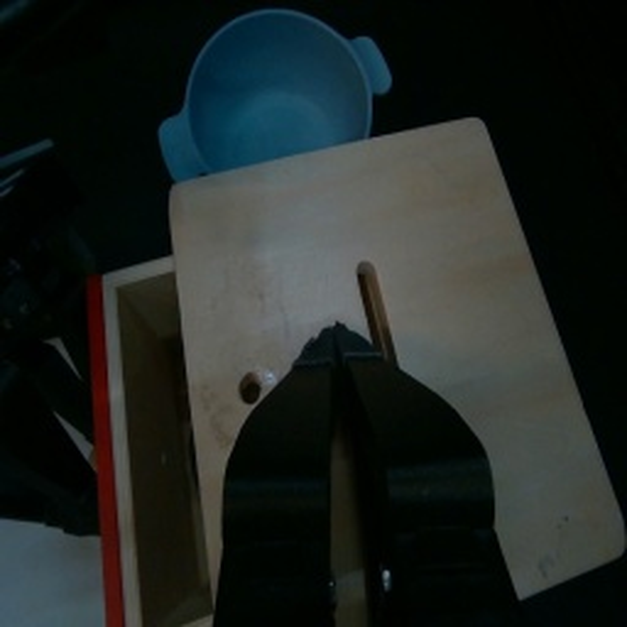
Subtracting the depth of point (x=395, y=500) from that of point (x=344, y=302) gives seven centimetres.
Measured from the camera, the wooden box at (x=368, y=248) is fifteen centimetres away.
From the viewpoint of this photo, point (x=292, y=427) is eight centimetres away.
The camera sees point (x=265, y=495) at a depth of seven centimetres.
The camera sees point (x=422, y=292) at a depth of fifteen centimetres.
